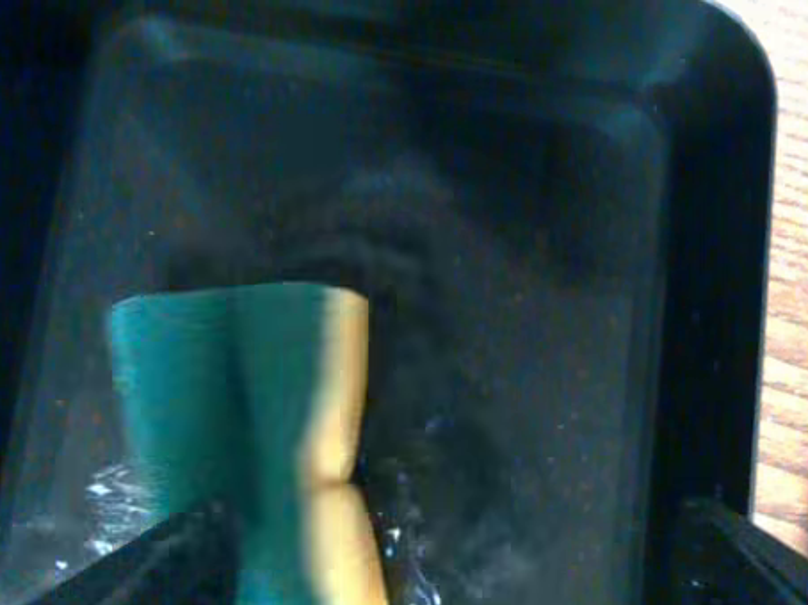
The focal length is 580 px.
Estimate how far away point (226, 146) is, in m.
0.166
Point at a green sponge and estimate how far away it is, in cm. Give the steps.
Location: (242, 356)
Edge pixels: (144, 473), (354, 459)
Apparent span = √((354 - 144)² + (473 - 459)²) = 210 px
Actual span ≈ 4.3 cm
Depth = focal length × actual span / apparent span = 580 × 4.3 / 210 = 11.9 cm
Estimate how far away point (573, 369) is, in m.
0.173
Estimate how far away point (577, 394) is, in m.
0.172
